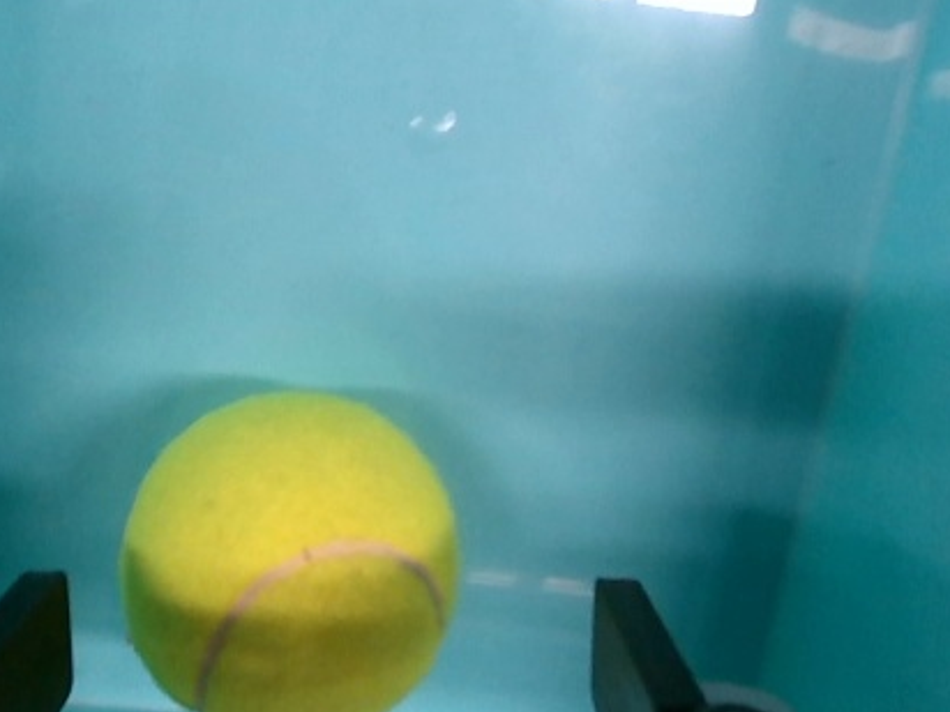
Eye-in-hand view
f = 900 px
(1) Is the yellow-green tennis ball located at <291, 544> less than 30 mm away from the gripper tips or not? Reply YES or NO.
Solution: YES.
